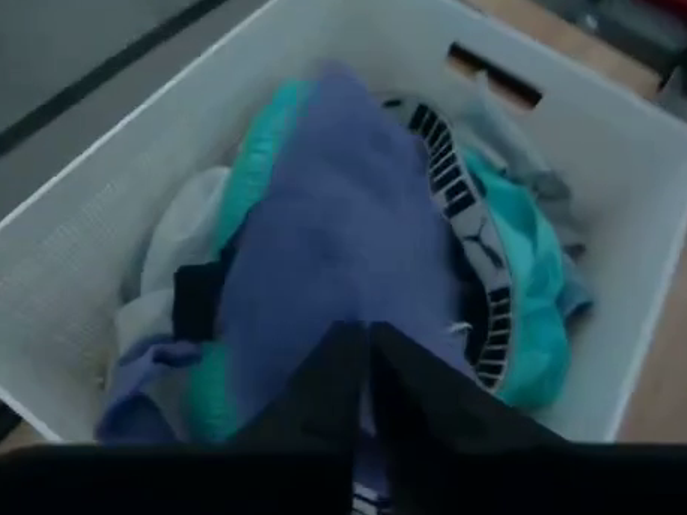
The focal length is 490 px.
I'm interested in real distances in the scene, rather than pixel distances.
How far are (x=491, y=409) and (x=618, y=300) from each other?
0.29 metres

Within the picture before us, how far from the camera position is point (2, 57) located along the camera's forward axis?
1.45 metres

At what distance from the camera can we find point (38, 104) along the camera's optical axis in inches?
55.14

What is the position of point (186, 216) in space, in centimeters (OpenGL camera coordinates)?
(-11.0, 2.9, -33.4)

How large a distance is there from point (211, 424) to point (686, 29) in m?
2.17

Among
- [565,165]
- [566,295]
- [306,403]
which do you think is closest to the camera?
[306,403]

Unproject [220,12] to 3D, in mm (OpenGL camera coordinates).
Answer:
(-430, 855, -1671)

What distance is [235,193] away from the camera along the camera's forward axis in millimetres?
326

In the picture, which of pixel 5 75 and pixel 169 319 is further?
pixel 5 75

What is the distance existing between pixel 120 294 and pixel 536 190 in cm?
30.3

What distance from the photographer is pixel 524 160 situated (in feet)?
1.15

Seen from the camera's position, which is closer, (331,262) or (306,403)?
(306,403)

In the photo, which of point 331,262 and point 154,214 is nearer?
point 331,262

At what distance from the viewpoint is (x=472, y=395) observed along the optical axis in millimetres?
70

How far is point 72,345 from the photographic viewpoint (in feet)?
0.98

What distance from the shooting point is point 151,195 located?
31.4 centimetres

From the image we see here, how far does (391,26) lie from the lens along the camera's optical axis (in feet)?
1.28

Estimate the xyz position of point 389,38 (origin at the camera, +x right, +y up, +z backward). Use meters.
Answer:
(0.038, 0.180, -0.400)

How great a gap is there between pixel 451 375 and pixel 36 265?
25.1cm

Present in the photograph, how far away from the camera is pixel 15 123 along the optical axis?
4.457 ft

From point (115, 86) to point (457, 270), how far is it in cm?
151.8

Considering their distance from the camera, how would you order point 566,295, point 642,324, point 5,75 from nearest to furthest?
point 642,324
point 566,295
point 5,75

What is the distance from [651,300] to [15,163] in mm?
1524
